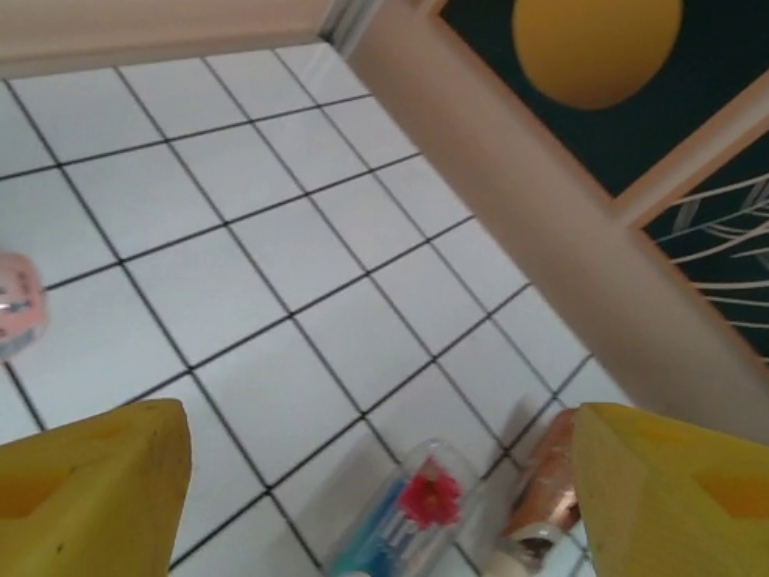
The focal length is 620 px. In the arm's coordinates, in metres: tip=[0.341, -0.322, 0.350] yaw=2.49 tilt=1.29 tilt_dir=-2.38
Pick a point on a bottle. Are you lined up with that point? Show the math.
Bottle: at (546, 506)
Spot straight below the gripper: below the picture
Error right in the picture ≈ 0.309 m
Error up in the picture ≈ 0.131 m
Picture right, in the arm's axes = (cos(yaw), sin(yaw)) = (cos(2.49), sin(2.49)) = (-0.795, 0.606)
Picture up, in the arm's axes = (-sin(yaw), cos(yaw)) = (-0.606, -0.795)
Move = error right × picture right + error up × picture up = 0.309 × (-0.795, 0.606) + 0.131 × (-0.606, -0.795) = (-0.325, 0.083) m
Goal = tip + move = (0.341, -0.322) + (-0.325, 0.083) = (0.016, -0.239) m
Distance to move = √((-0.325)² + 0.083²) = 0.335 m
Lined up (within 0.02 m)? 0.335 ≥ 0.02, so no
